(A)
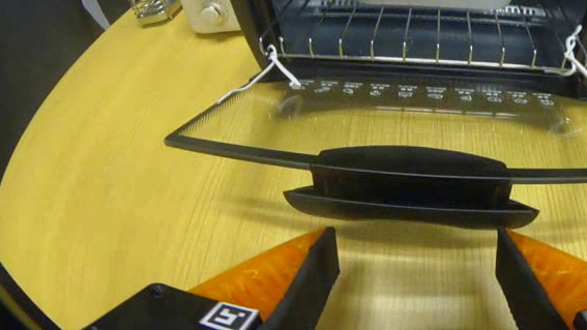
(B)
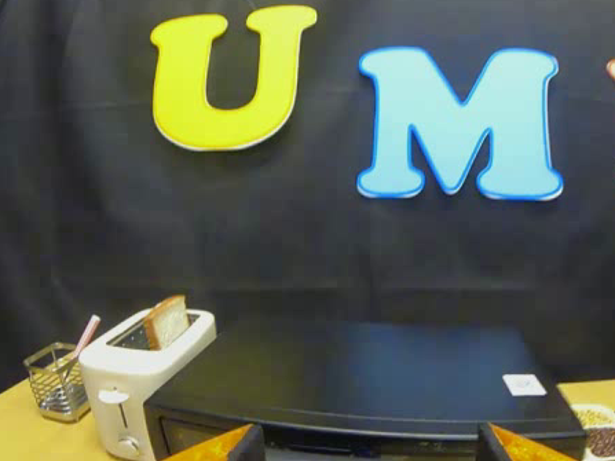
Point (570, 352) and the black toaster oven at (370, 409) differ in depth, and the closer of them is the black toaster oven at (370, 409).
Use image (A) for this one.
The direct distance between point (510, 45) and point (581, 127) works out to 9cm.
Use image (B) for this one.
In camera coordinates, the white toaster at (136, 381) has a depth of 39cm.
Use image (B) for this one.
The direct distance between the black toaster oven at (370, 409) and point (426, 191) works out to 51cm.
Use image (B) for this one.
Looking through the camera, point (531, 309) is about 71cm away.
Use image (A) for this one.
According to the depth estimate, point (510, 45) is 19cm from the camera.
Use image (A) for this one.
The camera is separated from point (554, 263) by 9cm.
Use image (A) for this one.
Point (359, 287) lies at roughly 17cm from the camera.
